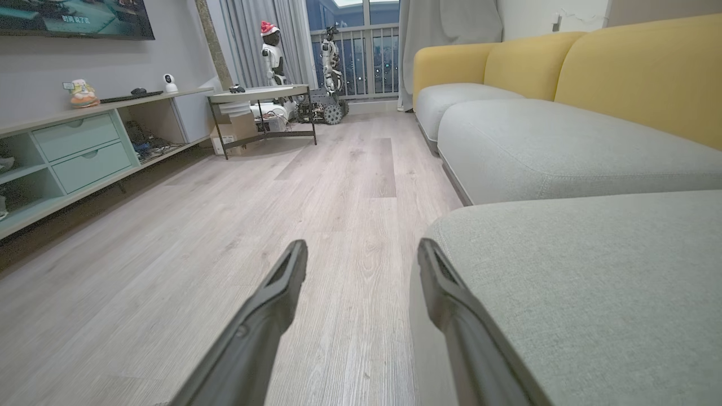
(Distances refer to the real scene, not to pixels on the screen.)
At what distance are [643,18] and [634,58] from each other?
528mm

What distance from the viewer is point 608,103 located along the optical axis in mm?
1124

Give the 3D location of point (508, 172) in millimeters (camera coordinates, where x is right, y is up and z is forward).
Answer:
(396, 83, 751)

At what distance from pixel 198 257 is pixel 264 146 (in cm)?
159.4

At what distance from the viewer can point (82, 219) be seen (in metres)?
1.457

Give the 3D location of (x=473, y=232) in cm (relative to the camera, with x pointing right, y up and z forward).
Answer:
(17.0, -4.4, 42.4)

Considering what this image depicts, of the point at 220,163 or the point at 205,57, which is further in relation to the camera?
the point at 205,57

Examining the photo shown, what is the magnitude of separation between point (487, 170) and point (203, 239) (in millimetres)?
1099

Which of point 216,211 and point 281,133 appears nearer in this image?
point 216,211

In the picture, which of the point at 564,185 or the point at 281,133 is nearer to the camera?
the point at 564,185

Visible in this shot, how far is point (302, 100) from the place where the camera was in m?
3.313

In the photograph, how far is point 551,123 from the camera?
3.002ft

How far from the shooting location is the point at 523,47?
5.864 feet

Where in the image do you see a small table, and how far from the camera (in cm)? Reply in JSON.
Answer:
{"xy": [259, 96], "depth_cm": 205.2}

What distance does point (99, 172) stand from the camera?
139.7 cm

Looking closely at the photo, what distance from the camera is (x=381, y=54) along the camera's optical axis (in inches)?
139.14

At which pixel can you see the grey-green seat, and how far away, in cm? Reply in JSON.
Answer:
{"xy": [592, 282], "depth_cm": 29.1}

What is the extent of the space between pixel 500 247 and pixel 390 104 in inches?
138.35

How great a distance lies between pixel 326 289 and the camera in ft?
2.746
